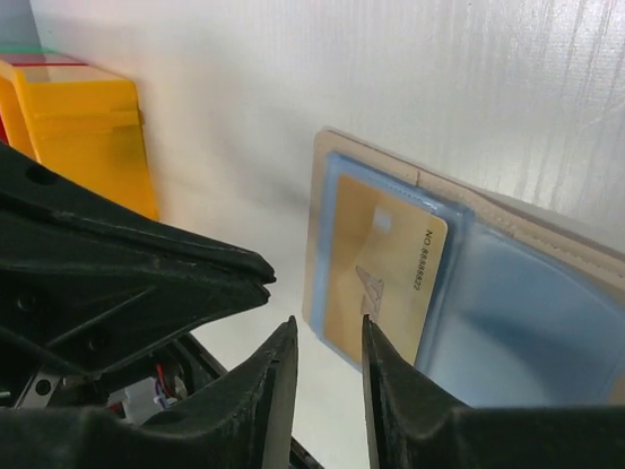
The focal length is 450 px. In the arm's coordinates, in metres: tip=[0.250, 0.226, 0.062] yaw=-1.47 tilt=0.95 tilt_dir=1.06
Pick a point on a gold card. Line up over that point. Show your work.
Gold card: at (388, 242)
Going straight down, the gripper lands at: (409, 297)
Offset right in the image ~ -0.012 m
Offset up in the image ~ 0.020 m
Image right, in the arm's axes = (cos(yaw), sin(yaw)) = (cos(-1.47), sin(-1.47)) = (0.101, -0.995)
Image up, in the arm's axes = (-sin(yaw), cos(yaw)) = (0.995, 0.101)
Move = offset right * image right + offset up * image up = -0.012 * (0.101, -0.995) + 0.020 * (0.995, 0.101) = (0.019, 0.014) m
New position = tip + move = (0.250, 0.226) + (0.019, 0.014) = (0.269, 0.240) m
Length of the move = sqrt(0.019**2 + 0.014**2) = 0.024 m
Lined up to begin with (within 0.02 m)? 0.024 >= 0.02, so no
